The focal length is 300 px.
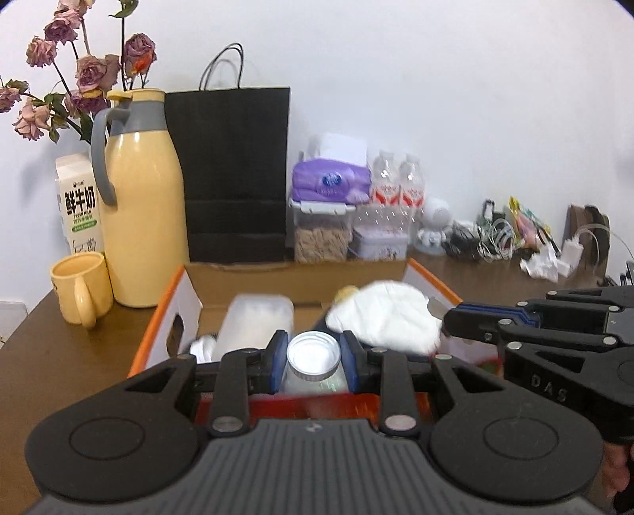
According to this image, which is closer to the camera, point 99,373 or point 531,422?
point 531,422

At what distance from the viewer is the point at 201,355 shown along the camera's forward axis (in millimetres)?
238

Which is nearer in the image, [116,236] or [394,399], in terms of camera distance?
[394,399]

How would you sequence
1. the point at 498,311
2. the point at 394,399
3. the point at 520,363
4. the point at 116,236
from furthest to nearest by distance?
the point at 116,236 → the point at 498,311 → the point at 520,363 → the point at 394,399

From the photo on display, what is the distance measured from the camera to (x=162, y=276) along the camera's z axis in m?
0.387

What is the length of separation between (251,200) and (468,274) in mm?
466

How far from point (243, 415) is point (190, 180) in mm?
496

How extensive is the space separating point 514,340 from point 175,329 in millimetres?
300

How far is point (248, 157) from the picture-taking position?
0.474 meters

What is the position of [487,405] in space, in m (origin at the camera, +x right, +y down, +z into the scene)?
(0.043, 0.035, 0.059)

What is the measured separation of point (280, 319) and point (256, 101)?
369mm

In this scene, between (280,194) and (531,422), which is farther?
(280,194)

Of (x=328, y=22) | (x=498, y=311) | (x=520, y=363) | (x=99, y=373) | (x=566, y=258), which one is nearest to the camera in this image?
(x=520, y=363)

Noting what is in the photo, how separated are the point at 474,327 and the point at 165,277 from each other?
390 millimetres

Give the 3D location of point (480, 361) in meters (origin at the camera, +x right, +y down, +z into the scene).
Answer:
(0.144, 0.085, 0.219)

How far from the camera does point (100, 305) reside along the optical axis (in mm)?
343

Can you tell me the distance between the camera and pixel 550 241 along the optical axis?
0.696 metres

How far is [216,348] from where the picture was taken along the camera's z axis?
23.9 cm

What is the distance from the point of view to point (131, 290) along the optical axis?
0.370m

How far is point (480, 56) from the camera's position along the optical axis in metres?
0.549

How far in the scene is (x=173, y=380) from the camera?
0.076 metres

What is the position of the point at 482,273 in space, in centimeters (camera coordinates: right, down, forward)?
(37.1, 1.9, 58.4)

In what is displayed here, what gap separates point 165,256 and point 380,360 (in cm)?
37.4
